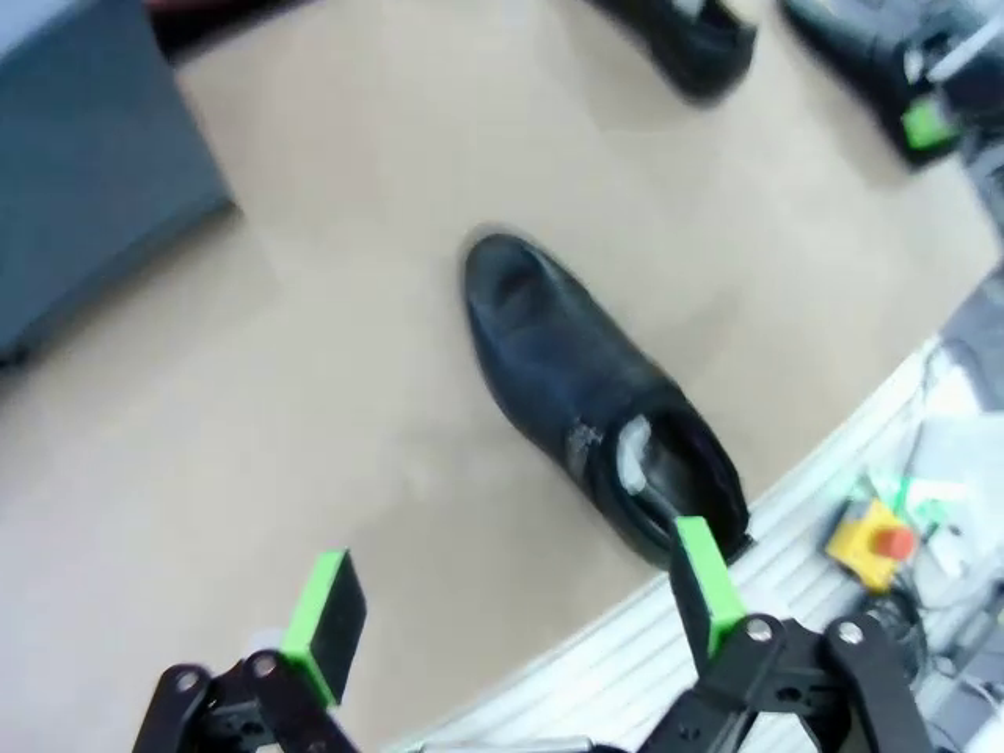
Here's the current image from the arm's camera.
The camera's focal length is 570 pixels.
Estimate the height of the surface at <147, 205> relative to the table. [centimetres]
Its height is 6.8 centimetres.
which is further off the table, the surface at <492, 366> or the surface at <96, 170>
It's the surface at <96, 170>.
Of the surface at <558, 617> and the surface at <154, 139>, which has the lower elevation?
It's the surface at <558, 617>.
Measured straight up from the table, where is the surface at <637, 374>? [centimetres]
Its height is 7.8 centimetres.
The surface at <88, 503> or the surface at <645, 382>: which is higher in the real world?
It's the surface at <645, 382>.
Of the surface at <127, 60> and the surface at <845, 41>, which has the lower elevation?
The surface at <845, 41> is lower.
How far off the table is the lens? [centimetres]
The camera is at 38.9 centimetres.
